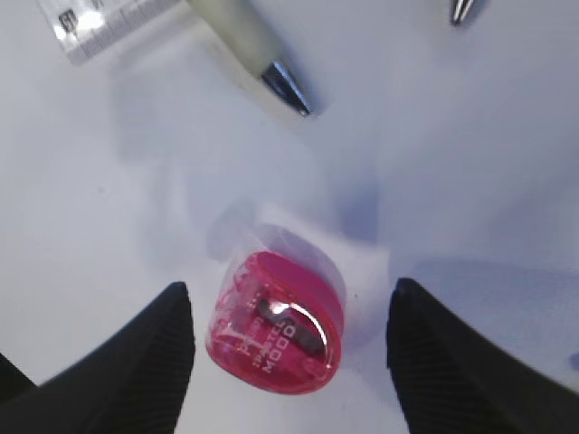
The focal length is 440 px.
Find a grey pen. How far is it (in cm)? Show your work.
Location: (233, 18)
Edge pixels: (241, 63), (274, 35)
Size in pixels = sqrt((274 - 241)^2 + (63 - 35)^2) = 43 px
Actual size ≈ 1.2 cm
Distance = focal length * actual size / size in pixels = 440 * 1.2 / 43 = 12.3 cm
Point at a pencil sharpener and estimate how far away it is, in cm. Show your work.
Location: (276, 327)
Edge pixels: (219, 296), (340, 357)
Size in pixels = sqrt((340 - 219)^2 + (357 - 296)^2) = 136 px
Actual size ≈ 4.2 cm
Distance = focal length * actual size / size in pixels = 440 * 4.2 / 136 = 13.6 cm
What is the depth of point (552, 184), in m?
0.121
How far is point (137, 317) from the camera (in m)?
0.097
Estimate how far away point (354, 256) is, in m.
0.138
